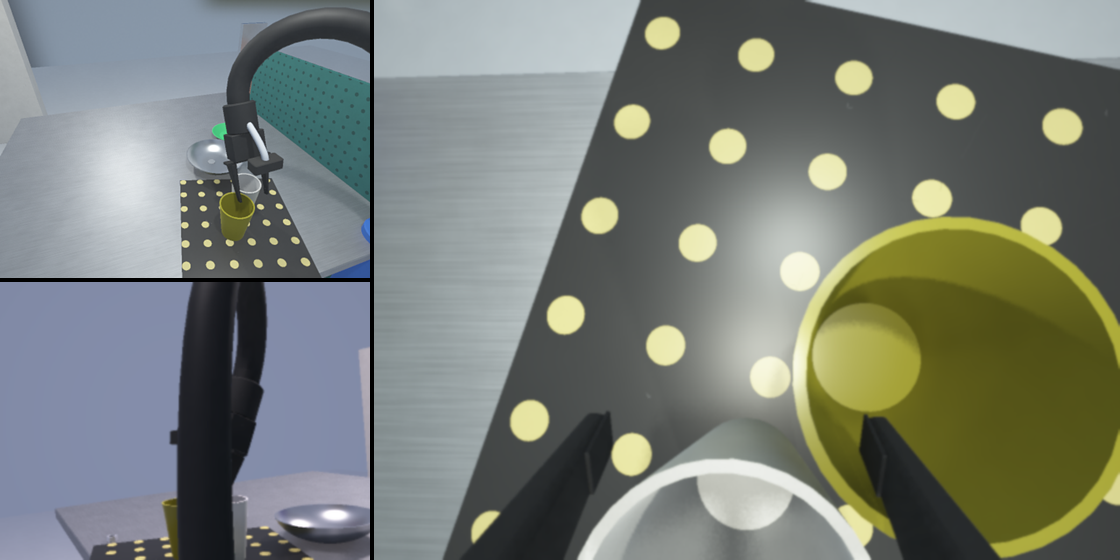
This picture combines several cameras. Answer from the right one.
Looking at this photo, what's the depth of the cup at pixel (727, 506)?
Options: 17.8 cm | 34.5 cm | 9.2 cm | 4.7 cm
17.8 cm
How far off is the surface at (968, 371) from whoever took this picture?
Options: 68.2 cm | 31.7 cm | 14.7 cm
14.7 cm
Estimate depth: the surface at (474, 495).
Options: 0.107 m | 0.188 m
0.188 m
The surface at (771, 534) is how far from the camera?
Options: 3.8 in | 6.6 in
6.6 in
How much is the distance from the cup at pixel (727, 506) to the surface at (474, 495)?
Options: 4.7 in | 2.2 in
4.7 in
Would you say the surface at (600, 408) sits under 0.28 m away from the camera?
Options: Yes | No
Yes
